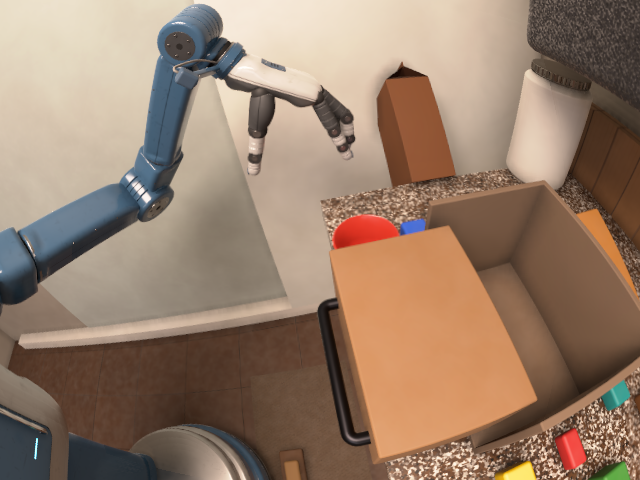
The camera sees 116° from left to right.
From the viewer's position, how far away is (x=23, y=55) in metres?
0.525

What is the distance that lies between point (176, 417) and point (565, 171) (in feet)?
5.783

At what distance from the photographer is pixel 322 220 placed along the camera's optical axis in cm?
112.7

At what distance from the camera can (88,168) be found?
86.4 centimetres

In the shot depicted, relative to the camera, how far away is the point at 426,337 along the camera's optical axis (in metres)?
0.287

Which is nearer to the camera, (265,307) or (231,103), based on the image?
(231,103)

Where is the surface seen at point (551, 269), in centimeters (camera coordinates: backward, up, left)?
(-40.3, -4.6, -36.4)

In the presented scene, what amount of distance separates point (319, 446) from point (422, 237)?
1.131 m

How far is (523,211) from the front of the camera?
424mm

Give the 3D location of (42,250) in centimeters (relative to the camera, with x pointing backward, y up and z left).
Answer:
(-40.9, -1.9, 49.3)

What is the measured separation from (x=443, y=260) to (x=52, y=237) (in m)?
0.640

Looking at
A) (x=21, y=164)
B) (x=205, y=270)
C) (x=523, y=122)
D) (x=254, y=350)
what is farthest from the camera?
(x=254, y=350)

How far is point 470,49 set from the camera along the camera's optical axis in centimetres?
72.8

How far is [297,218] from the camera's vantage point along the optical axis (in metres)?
1.101

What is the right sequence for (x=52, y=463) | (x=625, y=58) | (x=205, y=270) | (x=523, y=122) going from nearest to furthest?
(x=625, y=58) < (x=52, y=463) < (x=523, y=122) < (x=205, y=270)

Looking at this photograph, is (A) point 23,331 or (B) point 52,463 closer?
(B) point 52,463

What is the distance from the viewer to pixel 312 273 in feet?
4.386

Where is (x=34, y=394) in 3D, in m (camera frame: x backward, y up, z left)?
(-0.324, -0.255, 0.471)

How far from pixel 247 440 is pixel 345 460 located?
1.403 feet

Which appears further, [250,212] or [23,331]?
[23,331]

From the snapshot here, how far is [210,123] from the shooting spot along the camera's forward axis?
34.11 inches

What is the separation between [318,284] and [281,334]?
0.340 m

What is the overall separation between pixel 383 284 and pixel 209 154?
31.64 inches
